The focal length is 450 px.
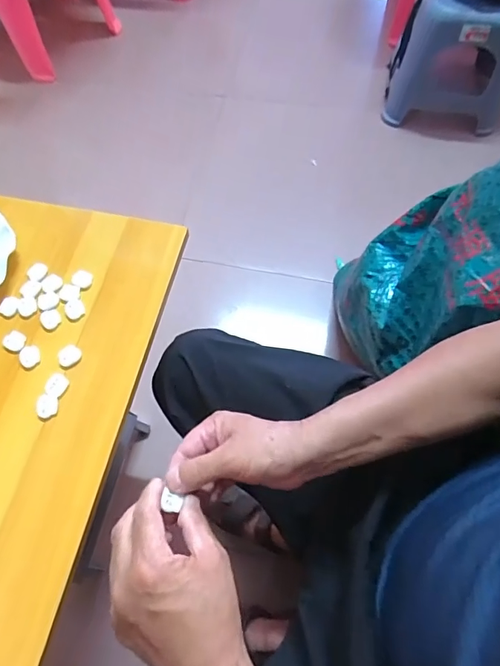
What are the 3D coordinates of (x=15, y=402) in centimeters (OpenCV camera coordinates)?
(-23.9, 7.0, 44.9)

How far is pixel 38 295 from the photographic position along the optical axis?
19.32 inches

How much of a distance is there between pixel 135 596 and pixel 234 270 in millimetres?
856

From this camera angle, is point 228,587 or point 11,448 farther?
point 11,448

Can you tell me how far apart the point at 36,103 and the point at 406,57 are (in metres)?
1.190

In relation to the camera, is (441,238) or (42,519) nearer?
(42,519)

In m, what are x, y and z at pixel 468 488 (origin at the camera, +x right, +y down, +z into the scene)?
(0.185, 0.130, 0.394)

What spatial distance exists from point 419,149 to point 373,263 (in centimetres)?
82.6

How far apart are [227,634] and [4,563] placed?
0.232 meters

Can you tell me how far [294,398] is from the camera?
0.486 m

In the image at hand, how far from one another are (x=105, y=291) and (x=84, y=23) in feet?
5.782

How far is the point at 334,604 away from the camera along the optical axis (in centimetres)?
44.4

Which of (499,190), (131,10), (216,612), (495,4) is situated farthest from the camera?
(131,10)

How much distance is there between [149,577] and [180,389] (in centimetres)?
22.5

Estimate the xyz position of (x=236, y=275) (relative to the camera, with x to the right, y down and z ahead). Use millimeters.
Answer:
(-34, -145, 1098)

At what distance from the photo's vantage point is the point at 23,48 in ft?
4.257

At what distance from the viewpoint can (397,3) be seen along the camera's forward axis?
1.588 metres

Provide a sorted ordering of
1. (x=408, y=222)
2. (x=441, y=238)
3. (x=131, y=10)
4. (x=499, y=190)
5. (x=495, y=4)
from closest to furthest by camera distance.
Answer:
(x=499, y=190), (x=441, y=238), (x=408, y=222), (x=495, y=4), (x=131, y=10)

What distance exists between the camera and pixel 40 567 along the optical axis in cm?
42.3

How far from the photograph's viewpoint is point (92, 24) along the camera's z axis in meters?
1.670

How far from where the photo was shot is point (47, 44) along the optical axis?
181.1cm

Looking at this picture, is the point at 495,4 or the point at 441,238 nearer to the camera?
the point at 441,238

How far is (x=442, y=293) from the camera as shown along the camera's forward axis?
60.3 cm
